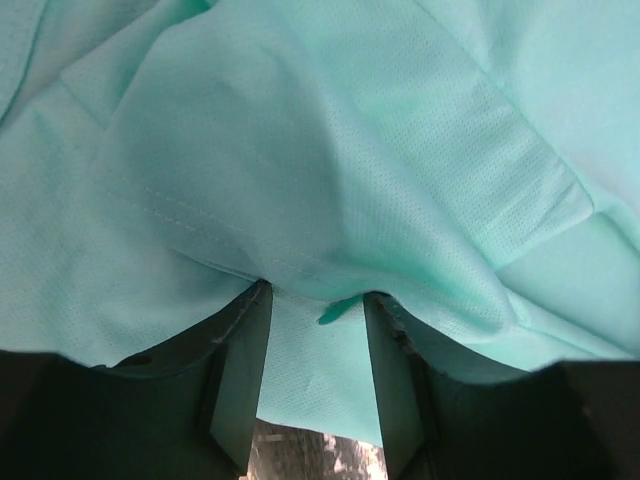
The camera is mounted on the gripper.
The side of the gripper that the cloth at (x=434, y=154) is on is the right.
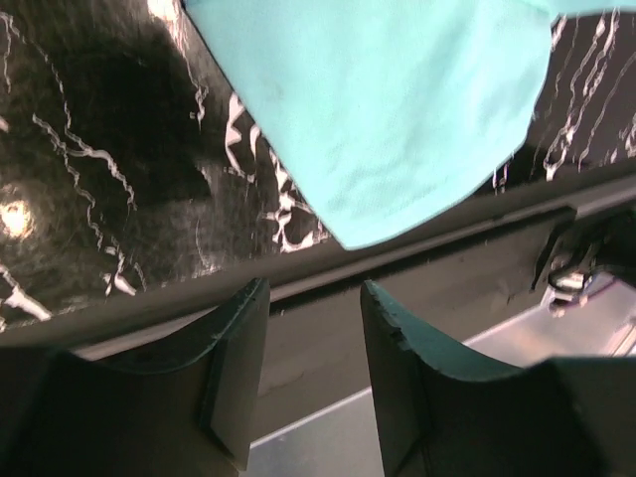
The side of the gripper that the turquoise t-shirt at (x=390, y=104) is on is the right.
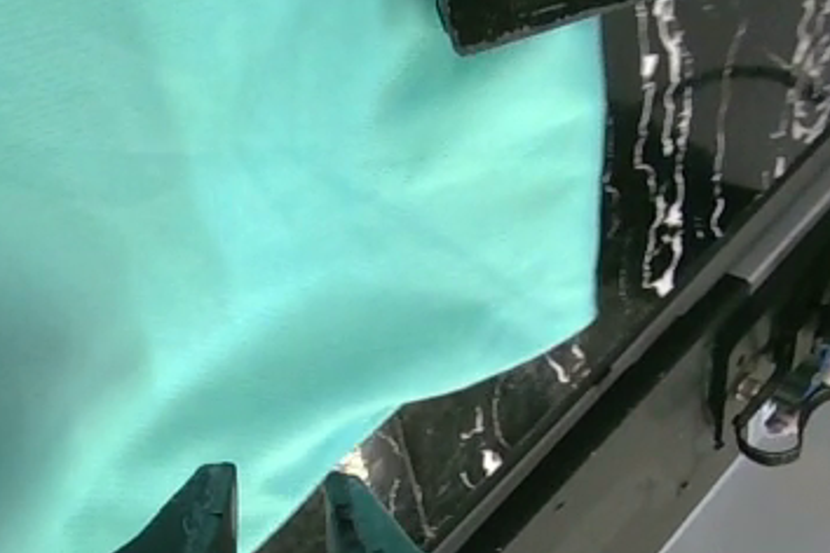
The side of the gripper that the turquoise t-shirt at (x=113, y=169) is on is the left.
